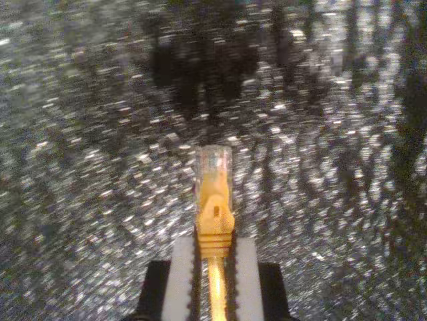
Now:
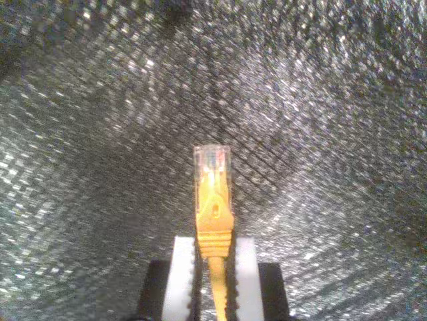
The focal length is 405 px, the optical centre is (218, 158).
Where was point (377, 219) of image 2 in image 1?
out of view
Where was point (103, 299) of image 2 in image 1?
out of view
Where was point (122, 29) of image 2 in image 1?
out of view
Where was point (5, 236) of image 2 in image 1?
out of view
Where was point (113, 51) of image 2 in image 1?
out of view
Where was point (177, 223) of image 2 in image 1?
out of view
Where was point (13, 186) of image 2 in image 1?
out of view
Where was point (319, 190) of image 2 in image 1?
out of view
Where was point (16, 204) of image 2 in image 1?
out of view
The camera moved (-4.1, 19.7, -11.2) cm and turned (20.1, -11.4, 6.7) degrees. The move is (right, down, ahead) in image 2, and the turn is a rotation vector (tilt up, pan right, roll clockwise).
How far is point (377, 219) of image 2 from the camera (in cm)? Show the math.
Same point in image 1: out of view, so can't triangulate
Estimated depth ≈ 30.2 cm
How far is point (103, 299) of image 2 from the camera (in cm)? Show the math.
Same point in image 1: out of view, so can't triangulate
Estimated depth ≈ 31.5 cm
